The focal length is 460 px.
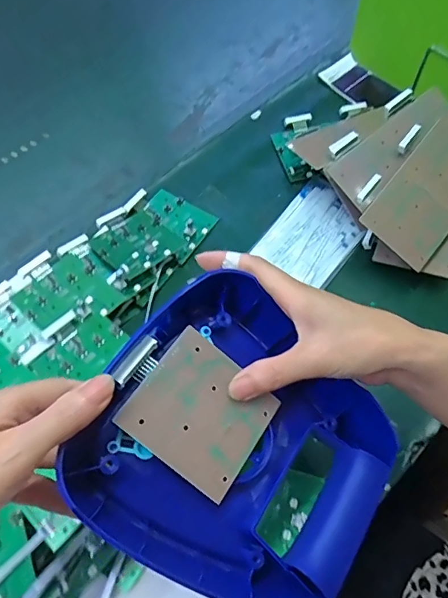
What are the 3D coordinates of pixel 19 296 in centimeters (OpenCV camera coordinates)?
(-19.3, -0.1, 43.9)

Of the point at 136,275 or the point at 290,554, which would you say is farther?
the point at 136,275

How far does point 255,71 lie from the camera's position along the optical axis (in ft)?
2.221

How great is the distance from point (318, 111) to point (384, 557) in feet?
2.123

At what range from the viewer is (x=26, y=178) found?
57.6 centimetres

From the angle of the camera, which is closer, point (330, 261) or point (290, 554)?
point (290, 554)

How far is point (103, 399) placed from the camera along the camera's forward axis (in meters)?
0.236

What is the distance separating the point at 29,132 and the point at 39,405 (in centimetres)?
49.3

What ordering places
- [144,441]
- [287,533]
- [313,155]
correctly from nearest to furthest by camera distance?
[144,441] → [287,533] → [313,155]

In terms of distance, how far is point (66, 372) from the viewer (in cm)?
39.6

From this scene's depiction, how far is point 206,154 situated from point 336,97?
20.9 cm

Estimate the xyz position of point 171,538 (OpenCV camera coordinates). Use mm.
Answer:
(-30, 139, 259)

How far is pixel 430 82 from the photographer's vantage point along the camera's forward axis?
596mm

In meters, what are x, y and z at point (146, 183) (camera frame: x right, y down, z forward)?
(-0.090, -0.134, 0.545)

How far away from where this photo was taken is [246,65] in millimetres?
685

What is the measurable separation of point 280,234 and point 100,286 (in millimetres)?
204

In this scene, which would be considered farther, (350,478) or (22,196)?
(22,196)

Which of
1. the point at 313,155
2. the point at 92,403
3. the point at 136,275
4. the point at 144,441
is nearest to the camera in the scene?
the point at 92,403

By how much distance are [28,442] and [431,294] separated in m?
0.406

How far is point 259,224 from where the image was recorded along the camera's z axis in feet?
1.723

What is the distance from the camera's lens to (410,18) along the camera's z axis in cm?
52.1

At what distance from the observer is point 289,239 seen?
0.504 meters

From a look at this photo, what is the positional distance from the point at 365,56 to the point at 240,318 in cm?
52.1
